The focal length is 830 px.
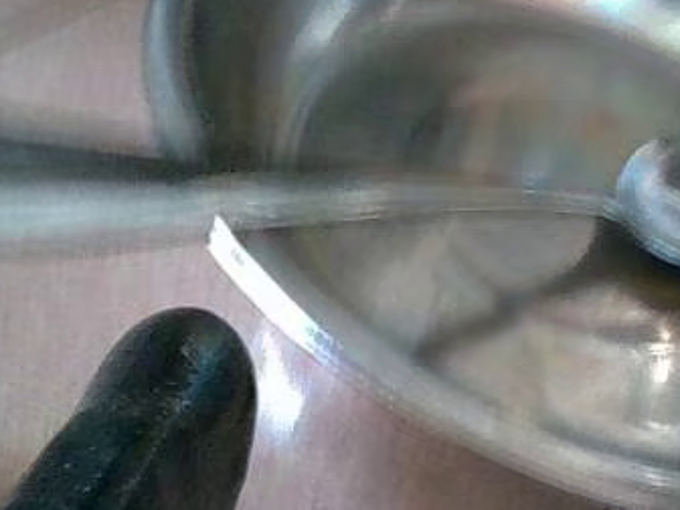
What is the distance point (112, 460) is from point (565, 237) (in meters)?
0.115

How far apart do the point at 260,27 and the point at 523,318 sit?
0.079m

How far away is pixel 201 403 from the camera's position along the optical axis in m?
0.084

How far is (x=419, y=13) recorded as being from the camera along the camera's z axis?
0.634 feet

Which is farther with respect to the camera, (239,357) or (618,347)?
(618,347)

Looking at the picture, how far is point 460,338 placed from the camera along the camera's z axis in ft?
0.467

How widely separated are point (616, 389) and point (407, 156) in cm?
6.3

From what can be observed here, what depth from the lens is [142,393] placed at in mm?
82

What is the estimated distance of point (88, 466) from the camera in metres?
0.071

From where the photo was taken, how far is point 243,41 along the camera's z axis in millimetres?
170

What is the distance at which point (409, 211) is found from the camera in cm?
15.4

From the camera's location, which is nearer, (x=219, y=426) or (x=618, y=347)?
(x=219, y=426)

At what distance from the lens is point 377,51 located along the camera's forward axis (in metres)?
0.184

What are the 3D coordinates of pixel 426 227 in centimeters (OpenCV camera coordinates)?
(1.7, -0.5, 15.7)

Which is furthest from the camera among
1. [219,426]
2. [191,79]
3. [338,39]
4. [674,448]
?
[338,39]

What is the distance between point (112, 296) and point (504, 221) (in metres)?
0.075

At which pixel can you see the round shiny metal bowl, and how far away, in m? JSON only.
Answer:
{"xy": [508, 345], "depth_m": 0.144}

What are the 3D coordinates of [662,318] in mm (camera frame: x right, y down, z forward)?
(64, 12, 155)
